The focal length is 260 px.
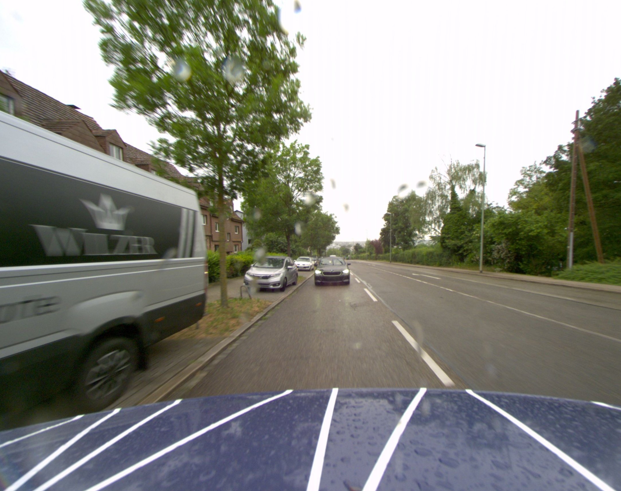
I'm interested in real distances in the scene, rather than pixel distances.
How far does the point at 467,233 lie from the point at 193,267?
96.4ft

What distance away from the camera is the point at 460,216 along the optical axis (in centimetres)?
2842

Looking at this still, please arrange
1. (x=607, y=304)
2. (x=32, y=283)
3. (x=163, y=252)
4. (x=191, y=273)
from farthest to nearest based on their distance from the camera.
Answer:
(x=607, y=304), (x=191, y=273), (x=163, y=252), (x=32, y=283)

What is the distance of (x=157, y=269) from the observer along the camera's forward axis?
11.7 feet

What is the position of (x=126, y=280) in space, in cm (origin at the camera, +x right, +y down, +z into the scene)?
(-197, 39, 303)

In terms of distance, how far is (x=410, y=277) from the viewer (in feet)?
58.6

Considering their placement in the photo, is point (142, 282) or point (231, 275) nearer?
point (142, 282)

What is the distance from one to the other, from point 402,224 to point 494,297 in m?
43.9

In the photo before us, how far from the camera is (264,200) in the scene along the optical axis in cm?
1517

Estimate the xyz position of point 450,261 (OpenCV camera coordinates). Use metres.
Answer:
(16.56, 1.92, 28.82)

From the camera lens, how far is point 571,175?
16358mm

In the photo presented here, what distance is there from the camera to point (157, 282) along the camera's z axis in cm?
355

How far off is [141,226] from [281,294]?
27.6ft

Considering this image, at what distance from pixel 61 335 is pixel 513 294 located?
41.9ft

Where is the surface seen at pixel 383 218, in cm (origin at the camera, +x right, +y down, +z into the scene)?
(1658, -595, 5696)

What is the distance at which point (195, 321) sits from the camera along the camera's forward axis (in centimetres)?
435

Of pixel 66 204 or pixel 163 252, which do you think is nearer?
pixel 66 204

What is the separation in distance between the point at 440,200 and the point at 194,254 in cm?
3292

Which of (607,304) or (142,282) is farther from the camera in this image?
(607,304)

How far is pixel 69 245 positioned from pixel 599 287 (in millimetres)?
17842

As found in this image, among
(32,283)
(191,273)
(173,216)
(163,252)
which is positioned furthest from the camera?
(191,273)

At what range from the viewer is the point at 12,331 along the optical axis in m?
2.05

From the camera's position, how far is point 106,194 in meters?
2.97
